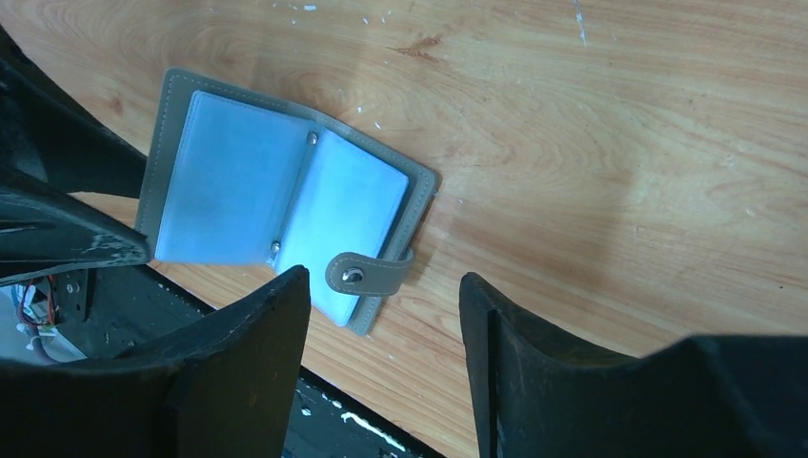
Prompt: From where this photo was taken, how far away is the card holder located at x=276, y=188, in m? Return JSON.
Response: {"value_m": 0.229}

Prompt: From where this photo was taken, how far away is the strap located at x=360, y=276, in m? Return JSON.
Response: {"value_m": 0.191}

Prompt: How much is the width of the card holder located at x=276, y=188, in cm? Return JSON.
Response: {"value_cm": 13.2}

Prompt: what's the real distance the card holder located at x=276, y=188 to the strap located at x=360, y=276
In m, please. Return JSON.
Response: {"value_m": 0.077}

